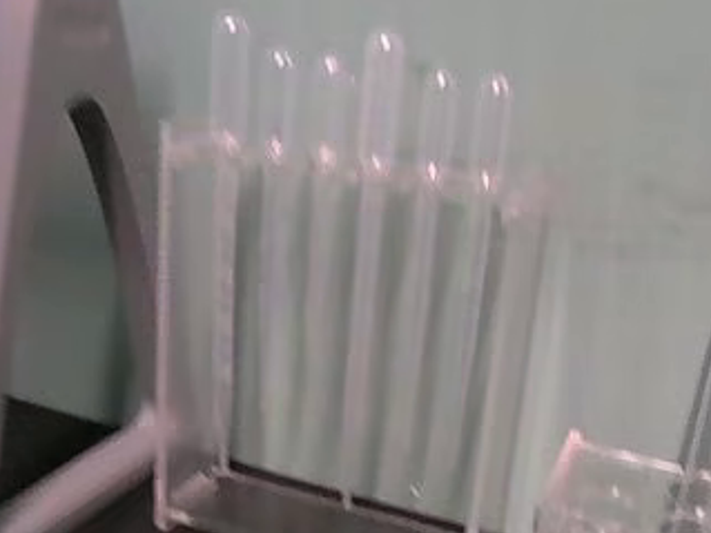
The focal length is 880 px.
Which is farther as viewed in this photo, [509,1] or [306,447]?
[306,447]

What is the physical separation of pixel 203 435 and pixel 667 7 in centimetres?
29.0

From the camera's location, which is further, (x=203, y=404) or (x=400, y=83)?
(x=203, y=404)

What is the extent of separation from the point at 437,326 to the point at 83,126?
0.181 meters

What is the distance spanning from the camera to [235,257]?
0.405 metres

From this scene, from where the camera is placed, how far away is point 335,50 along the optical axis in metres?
0.411

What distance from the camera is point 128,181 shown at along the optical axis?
414 mm

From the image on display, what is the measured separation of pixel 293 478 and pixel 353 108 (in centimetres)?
21.2

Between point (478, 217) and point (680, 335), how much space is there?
0.338ft

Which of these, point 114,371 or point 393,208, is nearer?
point 393,208

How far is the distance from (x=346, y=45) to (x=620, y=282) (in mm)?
164

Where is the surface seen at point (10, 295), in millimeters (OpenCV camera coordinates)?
(-132, 12, 355)

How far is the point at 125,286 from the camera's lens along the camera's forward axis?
448 mm

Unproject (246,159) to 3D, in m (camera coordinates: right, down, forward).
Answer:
(-0.044, -0.044, 0.377)

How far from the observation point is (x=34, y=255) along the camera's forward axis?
0.516 meters

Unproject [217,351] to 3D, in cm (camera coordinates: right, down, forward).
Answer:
(-6.7, 4.2, 44.0)

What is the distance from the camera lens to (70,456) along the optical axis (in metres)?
0.481

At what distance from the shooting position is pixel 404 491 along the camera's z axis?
445mm

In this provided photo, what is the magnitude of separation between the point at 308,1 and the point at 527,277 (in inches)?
6.31

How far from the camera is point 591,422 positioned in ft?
1.298

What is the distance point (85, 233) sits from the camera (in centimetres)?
49.6
